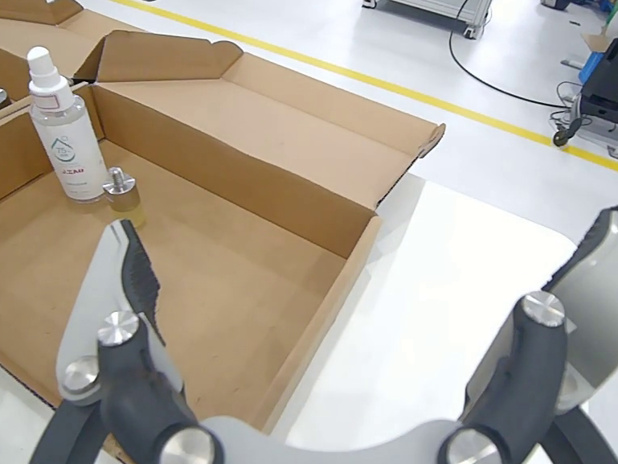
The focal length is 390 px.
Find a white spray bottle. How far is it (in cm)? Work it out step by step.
Position in the image: (57, 124)
Edges: (37, 133), (88, 116)
Apparent size = sqrt((88 - 37)**2 + (133 - 116)**2) = 54 px
Physical size ~ 4.0 cm
Distance from the camera = focal length * physical size / apparent size = 390 * 4.0 / 54 = 28.9 cm
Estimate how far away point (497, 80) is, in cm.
221.5
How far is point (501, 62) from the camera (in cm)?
243.8
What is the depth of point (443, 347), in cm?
31.4
